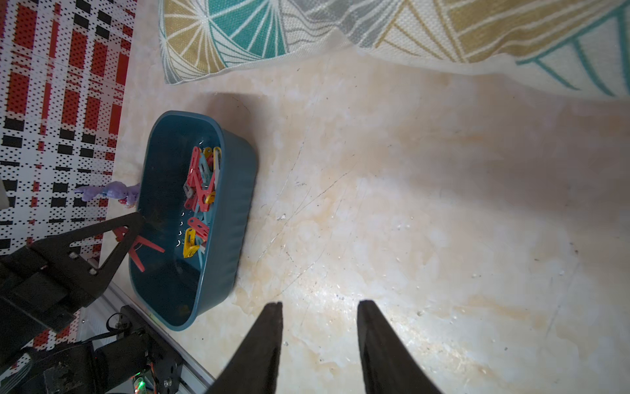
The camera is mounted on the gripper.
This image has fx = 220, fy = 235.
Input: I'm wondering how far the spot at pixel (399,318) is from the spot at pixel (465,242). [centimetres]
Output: Approximately 8.9 cm
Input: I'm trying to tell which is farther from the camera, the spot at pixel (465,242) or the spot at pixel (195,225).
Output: The spot at pixel (195,225)
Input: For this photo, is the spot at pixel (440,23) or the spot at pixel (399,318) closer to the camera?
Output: The spot at pixel (440,23)
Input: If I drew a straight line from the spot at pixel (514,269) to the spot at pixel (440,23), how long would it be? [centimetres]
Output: Approximately 17.5 cm
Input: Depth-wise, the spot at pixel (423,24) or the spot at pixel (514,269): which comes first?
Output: The spot at pixel (423,24)
